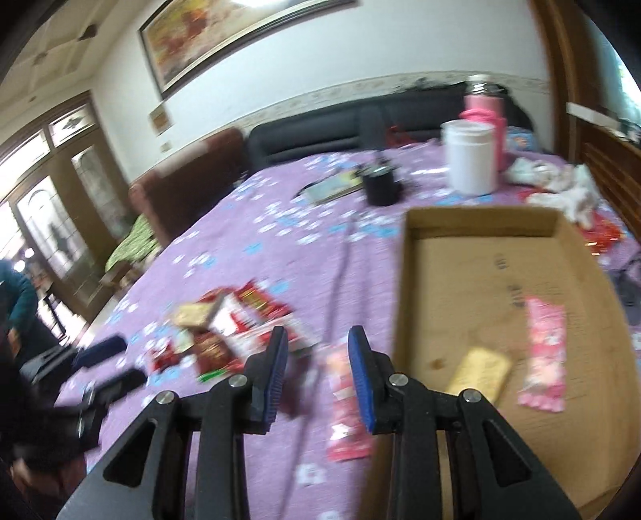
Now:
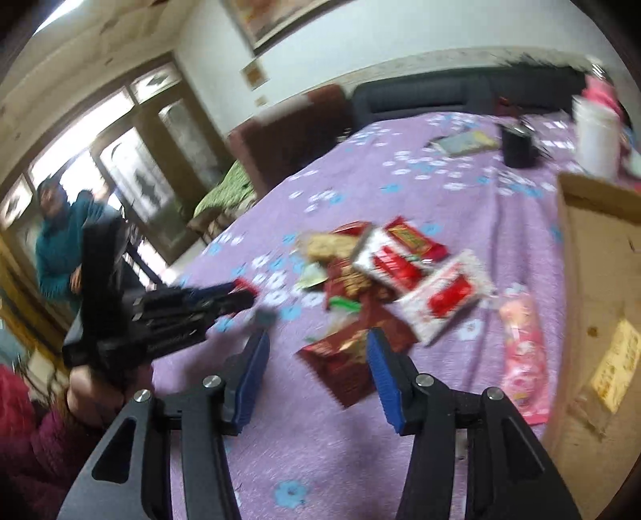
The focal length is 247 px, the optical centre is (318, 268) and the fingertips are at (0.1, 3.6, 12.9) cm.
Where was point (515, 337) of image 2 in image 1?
[338, 385]
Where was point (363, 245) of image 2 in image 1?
[215, 312]
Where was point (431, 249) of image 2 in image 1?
[273, 309]
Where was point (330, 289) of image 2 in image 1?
[197, 352]
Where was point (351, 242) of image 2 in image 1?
[211, 309]
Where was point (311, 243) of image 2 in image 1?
[180, 313]
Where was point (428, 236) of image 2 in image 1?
[273, 296]
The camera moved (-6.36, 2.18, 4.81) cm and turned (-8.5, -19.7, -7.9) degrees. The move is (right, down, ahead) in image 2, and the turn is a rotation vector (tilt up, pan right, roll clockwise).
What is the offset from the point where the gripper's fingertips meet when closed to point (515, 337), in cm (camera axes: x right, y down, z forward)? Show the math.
Same point in image 1: (338, 385)
Lens distortion: too large to triangulate
Depth by eye ≈ 10.9 cm
Right of the camera ≈ 11.9 cm
Down from the camera ≈ 4.2 cm
Offset = (right, down, depth) - fingertips = (11.9, 4.2, 10.9) - (0.1, 3.6, 12.9) = (11.8, 0.6, -2.0) cm
Would the fingertips close on that exact spot? no
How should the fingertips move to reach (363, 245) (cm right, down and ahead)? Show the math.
Same point in image 1: (215, 312)
Lens distortion: too large to triangulate
Depth by eye ≈ 19.9 cm
Right of the camera = (x - centre x) * depth / focal length = (363 - 318) * 19.9 / 247 = 3.6 cm
Down from the camera = (y - centre y) * depth / focal length = (245 - 268) * 19.9 / 247 = -1.9 cm
Offset = (right, down, depth) - fingertips = (3.6, -1.9, 19.9) - (0.1, 3.6, 12.9) = (3.5, -5.5, 7.0) cm
Would the fingertips close on that exact spot? no
